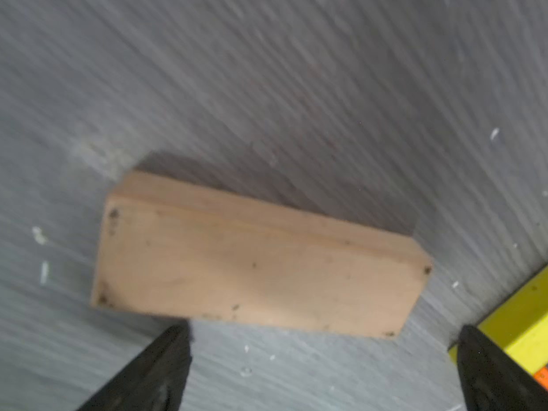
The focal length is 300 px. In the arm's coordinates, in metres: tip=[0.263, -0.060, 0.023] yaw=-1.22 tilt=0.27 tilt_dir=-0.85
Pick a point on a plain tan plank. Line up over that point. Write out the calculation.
Plain tan plank: at (202, 252)
Spot straight below the gripper: (306, 315)
Gap right in the picture ≈ -0.029 m
Gap up in the picture ≈ 0.039 m
Picture right, in the arm's axes = (cos(yaw), sin(yaw)) = (cos(-1.22), sin(-1.22)) = (0.344, -0.939)
Picture up, in the arm's axes = (-sin(yaw), cos(yaw)) = (0.939, 0.344)
Move = gap right * picture right + gap up * picture up = -0.029 * (0.344, -0.939) + 0.039 * (0.939, 0.344) = (0.027, 0.041) m
New position = tip + move = (0.263, -0.060) + (0.027, 0.041) = (0.290, -0.019) m
Length of the move = sqrt(0.027^2 + 0.041^2) = 0.049 m
Lined up already (within 0.02 m)? 0.049 >= 0.02, so no
